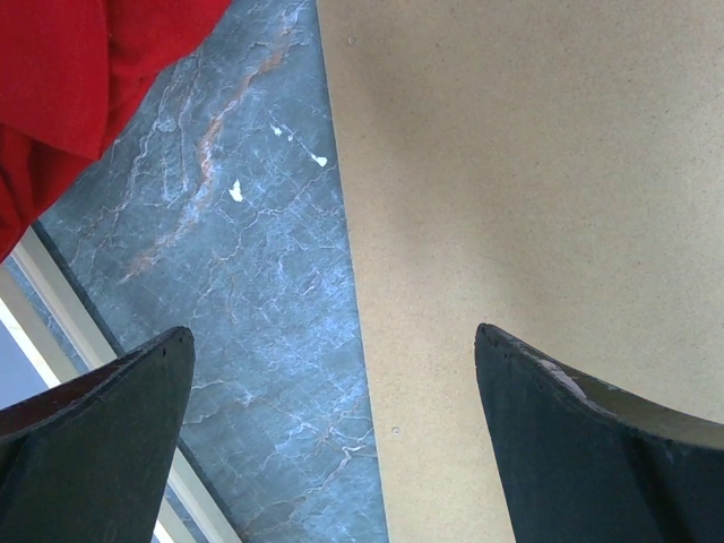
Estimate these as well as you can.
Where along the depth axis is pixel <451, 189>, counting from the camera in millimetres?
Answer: By my estimate, pixel <451, 189> is 217 mm from the camera.
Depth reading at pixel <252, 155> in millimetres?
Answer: Seen from the camera, pixel <252, 155> lies at a depth of 232 mm.
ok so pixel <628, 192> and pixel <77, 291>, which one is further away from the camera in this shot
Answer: Looking at pixel <628, 192> and pixel <77, 291>, the one further back is pixel <77, 291>.
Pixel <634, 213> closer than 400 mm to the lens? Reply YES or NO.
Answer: YES.
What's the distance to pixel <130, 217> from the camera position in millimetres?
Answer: The range from the camera to pixel <130, 217> is 263 mm.
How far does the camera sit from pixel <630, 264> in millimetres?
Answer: Pixel <630, 264> sits 211 mm from the camera.
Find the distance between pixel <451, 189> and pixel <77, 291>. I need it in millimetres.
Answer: The distance of pixel <451, 189> from pixel <77, 291> is about 231 mm.
